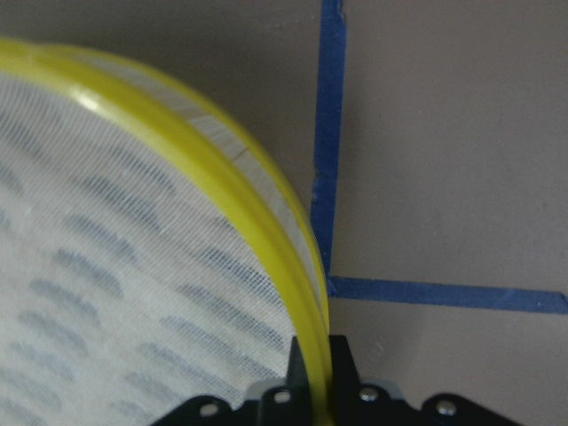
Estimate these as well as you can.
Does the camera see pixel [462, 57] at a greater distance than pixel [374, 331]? no
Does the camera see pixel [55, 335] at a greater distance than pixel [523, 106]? yes
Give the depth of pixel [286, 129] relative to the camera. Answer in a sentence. Measured from the camera, pixel [286, 129] is 16.5 cm away.
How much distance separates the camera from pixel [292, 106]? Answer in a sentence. Pixel [292, 106] has a depth from the camera of 16.2 cm.
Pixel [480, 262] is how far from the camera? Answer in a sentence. The depth of pixel [480, 262] is 17.2 cm.
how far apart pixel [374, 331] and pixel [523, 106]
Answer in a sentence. In the real scene, pixel [374, 331] and pixel [523, 106] are separated by 11.0 cm, point to point.
